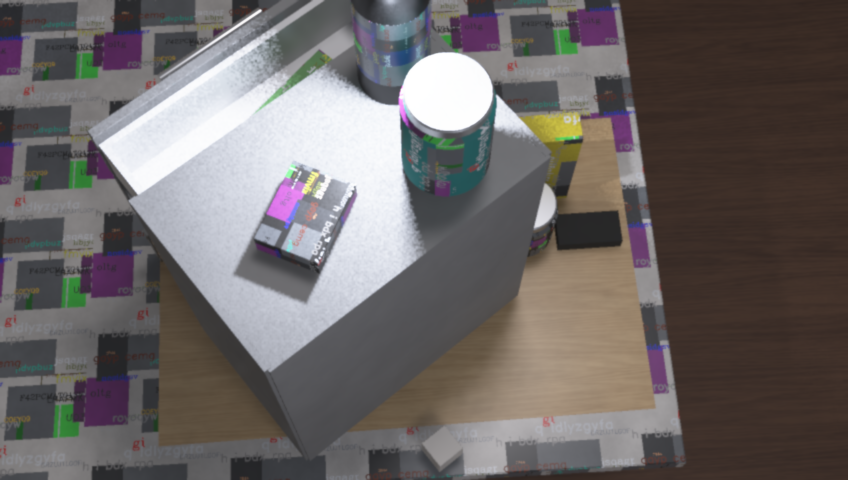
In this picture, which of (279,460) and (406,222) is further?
(279,460)

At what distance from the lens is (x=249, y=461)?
1.47 m

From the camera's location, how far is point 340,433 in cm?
146.3

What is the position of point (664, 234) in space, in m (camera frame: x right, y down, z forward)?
(0.513, -0.012, 2.445)

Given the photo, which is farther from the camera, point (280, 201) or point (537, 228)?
point (537, 228)

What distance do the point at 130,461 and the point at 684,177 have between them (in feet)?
4.78

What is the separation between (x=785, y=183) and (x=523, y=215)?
1.41 m

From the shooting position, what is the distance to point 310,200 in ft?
3.63

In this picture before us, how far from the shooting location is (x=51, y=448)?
147.1cm

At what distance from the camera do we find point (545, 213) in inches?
58.71

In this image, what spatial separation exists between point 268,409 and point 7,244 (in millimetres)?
451

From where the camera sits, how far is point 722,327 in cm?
236.8

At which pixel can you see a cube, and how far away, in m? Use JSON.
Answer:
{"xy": [442, 448], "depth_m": 1.435}

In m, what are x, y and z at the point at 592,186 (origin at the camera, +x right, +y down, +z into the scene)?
(0.237, -0.075, 1.611)

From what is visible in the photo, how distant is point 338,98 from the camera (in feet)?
3.88

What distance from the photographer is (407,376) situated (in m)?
1.47

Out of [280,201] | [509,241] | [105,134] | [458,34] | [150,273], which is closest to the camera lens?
[280,201]

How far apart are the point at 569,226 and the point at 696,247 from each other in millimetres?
949
